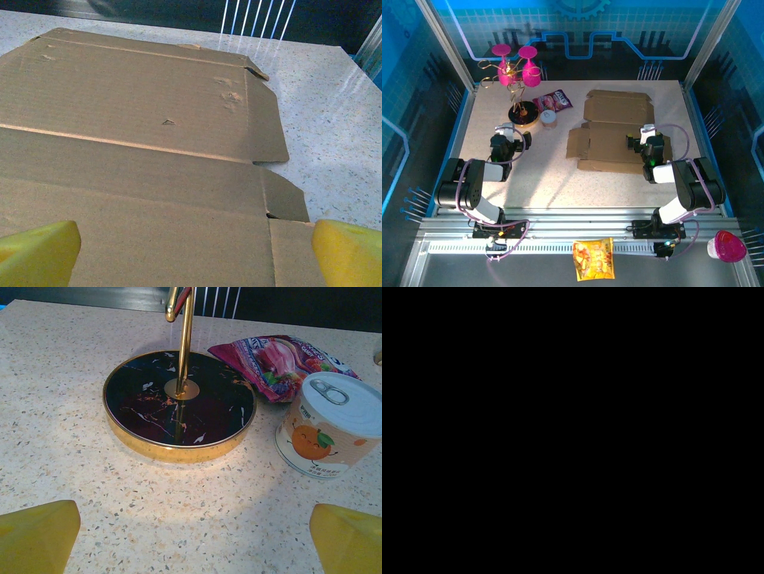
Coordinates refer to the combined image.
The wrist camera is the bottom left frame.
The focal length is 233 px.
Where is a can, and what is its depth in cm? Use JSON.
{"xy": [332, 433], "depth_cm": 17.0}
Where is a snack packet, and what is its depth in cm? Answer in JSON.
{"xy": [280, 362], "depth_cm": 27.6}
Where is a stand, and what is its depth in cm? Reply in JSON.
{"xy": [179, 400], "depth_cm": 22.6}
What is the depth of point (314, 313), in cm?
42.2
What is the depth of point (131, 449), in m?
0.206
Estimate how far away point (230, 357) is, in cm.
28.0
